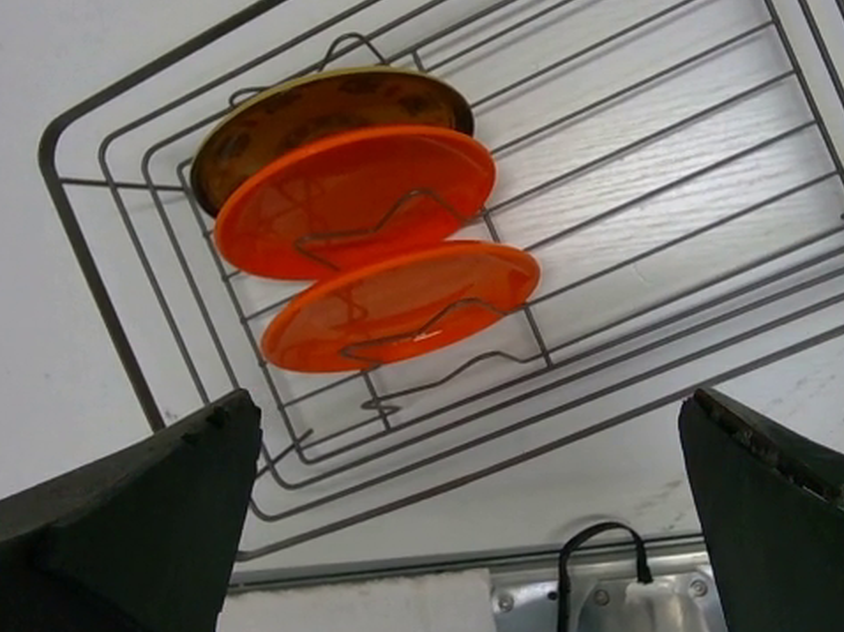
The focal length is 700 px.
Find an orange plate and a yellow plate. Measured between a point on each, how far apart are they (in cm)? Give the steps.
Orange plate: at (384, 308), depth ≈ 33.9 cm
Yellow plate: at (320, 105), depth ≈ 33.2 cm
Difference in the image plane ≈ 10.2 cm
Depth difference = 33.9 − 33.2 = 0.7 cm
Straight-line distance = √(difference in the image plane² + depth difference²) = √(10.2² + 0.7²) = 10.2 cm
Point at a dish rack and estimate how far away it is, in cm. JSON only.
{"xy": [689, 78], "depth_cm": 40.4}
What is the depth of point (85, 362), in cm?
48.3
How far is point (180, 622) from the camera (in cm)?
10.7
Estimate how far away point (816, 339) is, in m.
0.405
